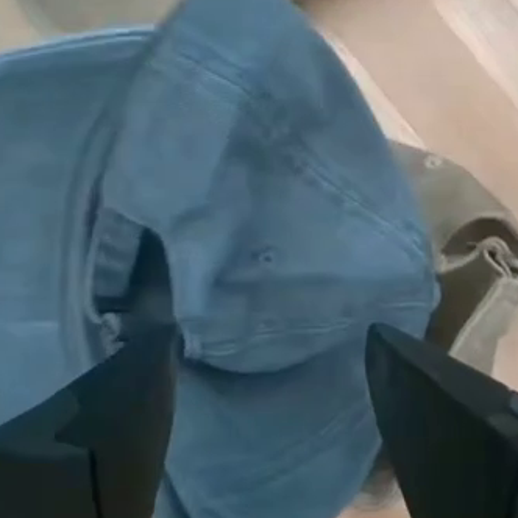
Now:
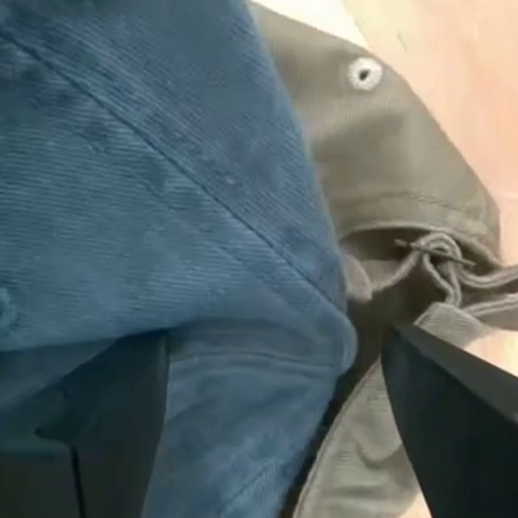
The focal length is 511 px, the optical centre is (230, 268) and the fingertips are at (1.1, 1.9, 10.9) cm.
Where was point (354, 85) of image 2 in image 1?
[429, 167]
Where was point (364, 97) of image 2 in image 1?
[436, 171]
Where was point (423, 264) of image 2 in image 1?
[483, 255]
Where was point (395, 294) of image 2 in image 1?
[468, 271]
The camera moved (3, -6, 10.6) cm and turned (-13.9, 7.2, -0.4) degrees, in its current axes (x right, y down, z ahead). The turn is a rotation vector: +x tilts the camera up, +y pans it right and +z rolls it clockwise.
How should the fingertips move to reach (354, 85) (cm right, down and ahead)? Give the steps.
Same point in image 1: (429, 167)
Lens distortion: small
With the camera's turn undone = (429, 167) rotated by (13.9, -7.2, 0.4) degrees = (372, 37)
Disparity in y = 37 − 85 = -48 px
Pixels from centre = 37 − 268 = -231 px
Depth = (focal length × move down − pixels from centre × move ahead) / disparity = (511 × (-6) − (-231) × 10.6) / (-48) = (-3066 − (-2448.6)) / (-48) = -617.4 / (-48) = 12.9 cm
Right of the camera = (x − centre x) × depth / focal length = (354 − 230) × 12.9 / 511 = 3.1 cm
Down from the camera = (y − centre y) × depth / focal length = (85 − 268) × 12.9 / 511 = -4.6 cm
From the fingertips = (right, down, depth) − fingertips = (3.1, -4.6, 12.9) − (1.1, 1.9, 10.9) = (2.0, -6.5, 2.0) cm
Between the fingers? no
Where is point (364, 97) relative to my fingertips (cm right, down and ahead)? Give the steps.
Same point in image 1: (436, 171)
Lens distortion: small
With the camera's turn undone = (436, 171) rotated by (13.9, -7.2, 0.4) degrees = (378, 42)
Disparity in y = 42 − 97 = -55 px
Pixels from centre = 42 − 268 = -226 px
Depth = (focal length × move down − pixels from centre × move ahead) / disparity = (511 × (-6) − (-226) × 10.6) / (-55) = (-3066 − (-2395.6)) / (-55) = -670.4 / (-55) = 12.2 cm
Right of the camera = (x − centre x) × depth / focal length = (364 − 230) × 12.2 / 511 = 3.2 cm
Down from the camera = (y − centre y) × depth / focal length = (97 − 268) × 12.2 / 511 = -4.1 cm
From the fingertips = (right, down, depth) − fingertips = (3.2, -4.1, 12.2) − (1.1, 1.9, 10.9) = (2.1, -6.0, 1.3) cm
Between the fingers? no
